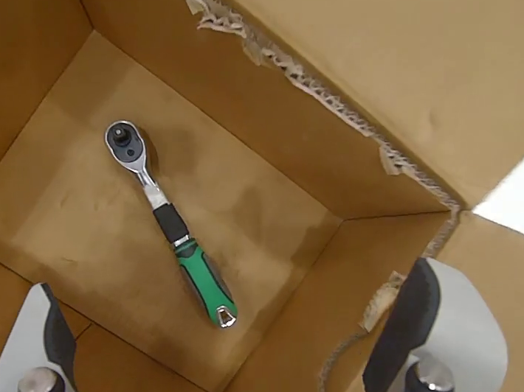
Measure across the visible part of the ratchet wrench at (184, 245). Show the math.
True size ≈ 20.5 cm
Opposite edges: (114, 122), (231, 326)
Size in the image = sqrt((231 - 114)^2 + (326 - 122)^2) = 235 px
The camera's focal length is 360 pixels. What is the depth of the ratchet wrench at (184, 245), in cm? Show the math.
Distance from the camera = focal length * true size / size in the image = 360 * 20.5 / 235 = 31.4 cm
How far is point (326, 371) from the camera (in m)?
0.226
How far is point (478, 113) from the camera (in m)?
0.185
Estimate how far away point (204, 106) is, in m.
0.313
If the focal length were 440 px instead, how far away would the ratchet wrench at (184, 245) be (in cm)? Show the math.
Distance from the camera = focal length * true size / size in the image = 440 * 20.5 / 235 = 38.4 cm
